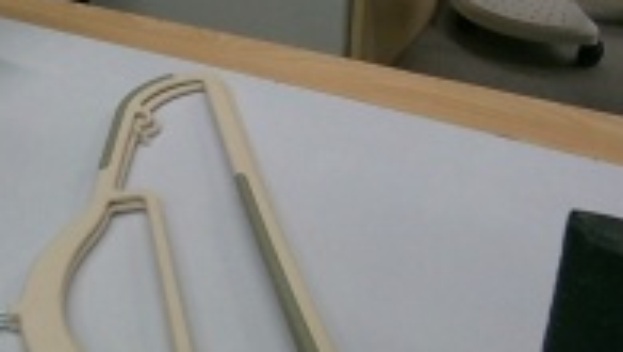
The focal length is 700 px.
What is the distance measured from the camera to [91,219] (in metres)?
0.345

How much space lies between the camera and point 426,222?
0.364 meters

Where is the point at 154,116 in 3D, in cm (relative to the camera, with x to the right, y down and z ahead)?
(-10.2, -3.9, 44.6)

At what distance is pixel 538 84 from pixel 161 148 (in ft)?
5.119

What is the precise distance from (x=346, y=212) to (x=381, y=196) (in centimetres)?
2.4

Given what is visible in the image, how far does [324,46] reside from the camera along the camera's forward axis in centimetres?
166.9

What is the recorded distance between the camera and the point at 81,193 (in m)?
0.373

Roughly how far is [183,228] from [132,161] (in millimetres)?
72

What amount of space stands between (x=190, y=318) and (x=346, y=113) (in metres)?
0.197

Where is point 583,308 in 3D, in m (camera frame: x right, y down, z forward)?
(0.034, 0.017, 0.097)

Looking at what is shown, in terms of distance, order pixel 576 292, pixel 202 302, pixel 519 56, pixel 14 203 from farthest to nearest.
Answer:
pixel 519 56
pixel 14 203
pixel 202 302
pixel 576 292

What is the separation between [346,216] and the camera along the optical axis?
14.42 inches

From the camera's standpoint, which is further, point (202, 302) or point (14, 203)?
point (14, 203)

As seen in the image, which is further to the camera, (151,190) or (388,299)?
(151,190)

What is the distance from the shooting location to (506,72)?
6.165ft

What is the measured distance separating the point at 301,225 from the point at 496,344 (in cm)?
10.8

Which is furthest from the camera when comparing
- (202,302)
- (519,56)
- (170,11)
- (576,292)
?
(519,56)

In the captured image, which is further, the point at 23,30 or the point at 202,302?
the point at 23,30

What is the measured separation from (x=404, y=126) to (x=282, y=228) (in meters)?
0.124

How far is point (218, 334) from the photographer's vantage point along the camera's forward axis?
0.964 ft

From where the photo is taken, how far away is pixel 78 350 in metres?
0.277

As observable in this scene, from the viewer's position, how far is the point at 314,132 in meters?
0.432

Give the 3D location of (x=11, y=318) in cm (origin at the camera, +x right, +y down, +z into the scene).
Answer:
(-13.3, 6.3, 28.9)
